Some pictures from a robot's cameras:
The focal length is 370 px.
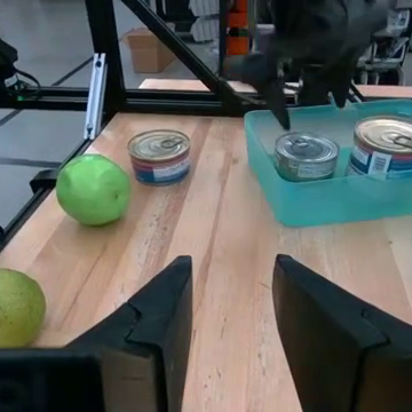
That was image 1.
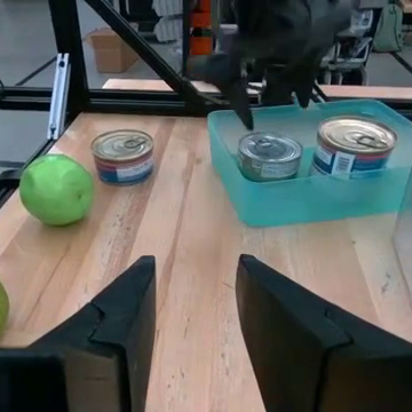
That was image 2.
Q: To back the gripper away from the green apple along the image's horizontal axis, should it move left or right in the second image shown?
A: Right
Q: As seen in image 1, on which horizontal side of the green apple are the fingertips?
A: Right
